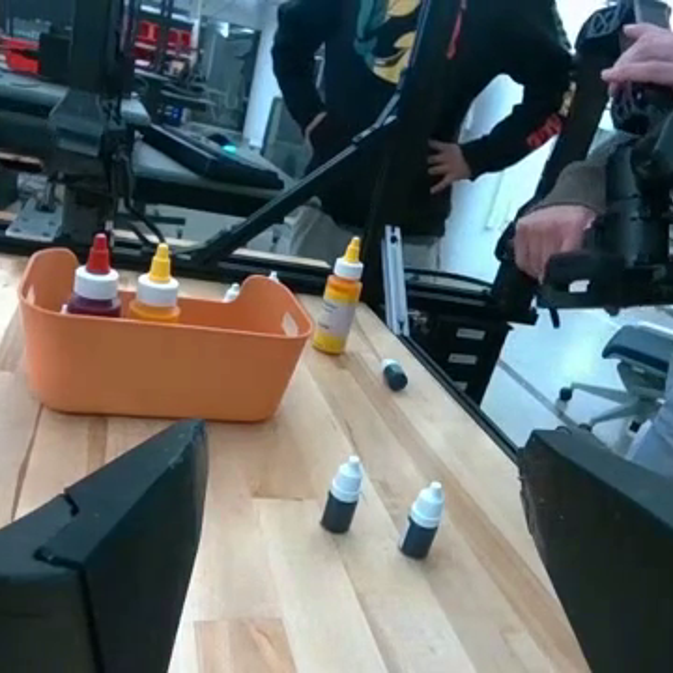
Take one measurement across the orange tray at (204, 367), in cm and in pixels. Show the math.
Actual size ≈ 18.7 cm
Edges: (23, 324), (295, 363)
Size in the image = √((295 - 23)² + (363 - 324)²) = 275 px
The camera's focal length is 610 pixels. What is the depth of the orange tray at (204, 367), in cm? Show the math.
Distance = focal length · actual size / size in the image = 610 · 18.7 / 275 = 41.5 cm
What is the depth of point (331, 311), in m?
0.642
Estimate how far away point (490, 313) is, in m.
1.061
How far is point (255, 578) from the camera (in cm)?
34.3
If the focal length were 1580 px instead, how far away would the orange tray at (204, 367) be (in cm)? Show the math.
Distance = focal length · actual size / size in the image = 1580 · 18.7 / 275 = 107.4 cm
